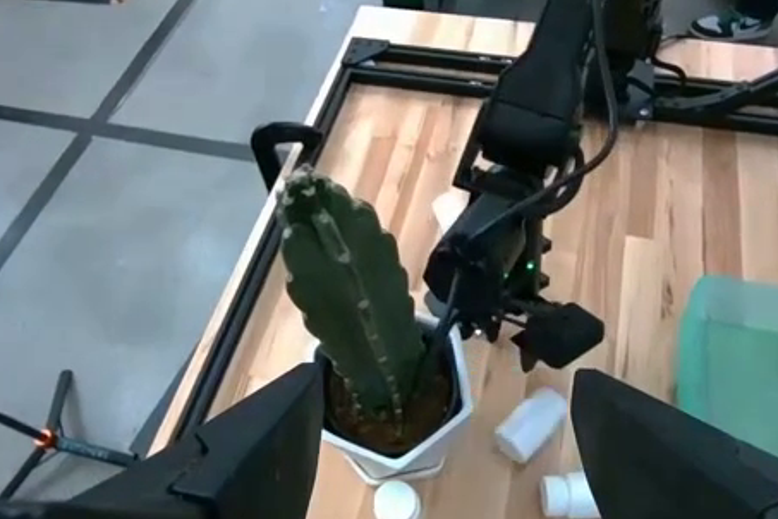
Next: overall length of the white bottle at (529,427). Tell me briefly.
Roughly 0.08 m.
narrower than 0.1 m, the white bottle at (529,427)? True or false?
True
Pick the farther one: the tall green cactus or the white bottle at (529,427). Tell me briefly.
That's the white bottle.
Tell me the distance between the tall green cactus at (346,272) and the white bottle at (529,427). Tell me briefly.
Straight line: 0.30 m.
